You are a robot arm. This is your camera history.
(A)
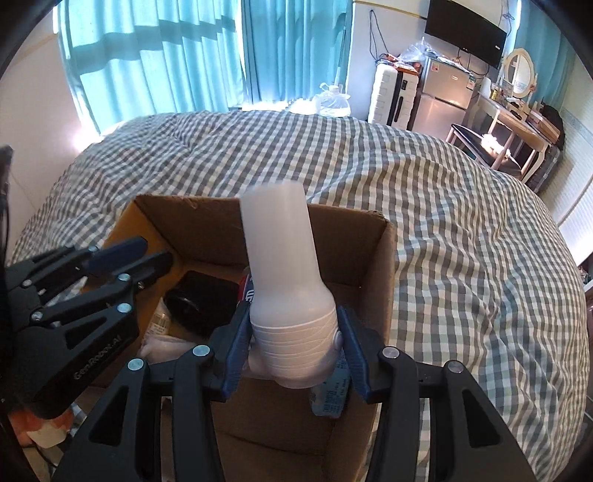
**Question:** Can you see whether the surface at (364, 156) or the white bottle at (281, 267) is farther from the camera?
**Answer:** The surface at (364, 156)

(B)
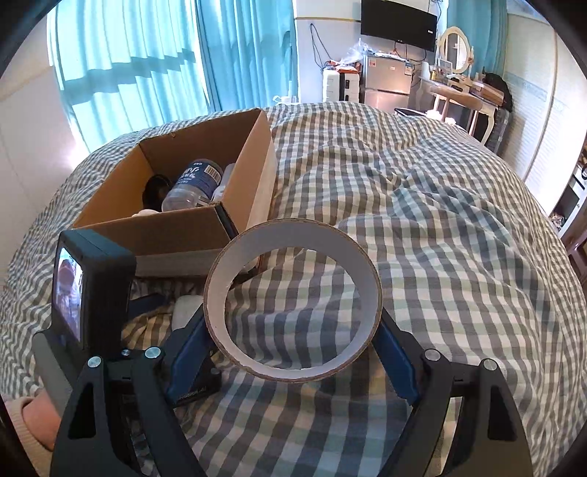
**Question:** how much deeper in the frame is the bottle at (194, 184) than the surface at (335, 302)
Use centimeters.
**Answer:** 9.8 centimeters

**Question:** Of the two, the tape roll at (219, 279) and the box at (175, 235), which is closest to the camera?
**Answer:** The tape roll

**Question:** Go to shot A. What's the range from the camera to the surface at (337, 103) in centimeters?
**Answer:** 123.6 centimeters

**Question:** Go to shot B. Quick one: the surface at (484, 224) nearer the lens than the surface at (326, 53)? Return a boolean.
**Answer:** True

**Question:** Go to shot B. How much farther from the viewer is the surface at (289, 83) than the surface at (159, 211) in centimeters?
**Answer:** 148.0 centimeters

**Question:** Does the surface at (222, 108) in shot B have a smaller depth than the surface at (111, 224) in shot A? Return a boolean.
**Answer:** False

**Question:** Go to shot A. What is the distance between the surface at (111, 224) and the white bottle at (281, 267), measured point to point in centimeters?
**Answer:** 31.5 centimeters

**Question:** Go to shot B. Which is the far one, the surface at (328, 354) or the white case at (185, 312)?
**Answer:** The white case at (185, 312)

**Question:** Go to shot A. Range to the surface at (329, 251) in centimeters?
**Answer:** 17.2 centimeters

